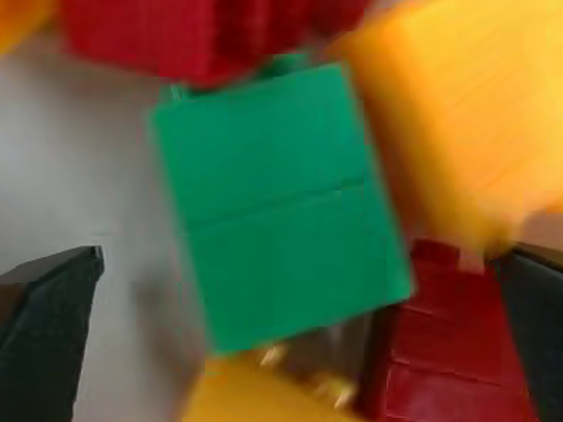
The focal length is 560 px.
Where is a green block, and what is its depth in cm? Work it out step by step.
Location: (280, 206)
Edges: (244, 82), (316, 327)
Size in the image = √((316 - 244)² + (327 - 82)²) = 255 px
True size ≈ 4.1 cm
Distance = focal length × true size / size in the image = 560 × 4.1 / 255 = 9.0 cm
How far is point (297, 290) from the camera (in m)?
0.090
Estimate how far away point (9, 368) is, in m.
0.067
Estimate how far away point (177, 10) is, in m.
0.084
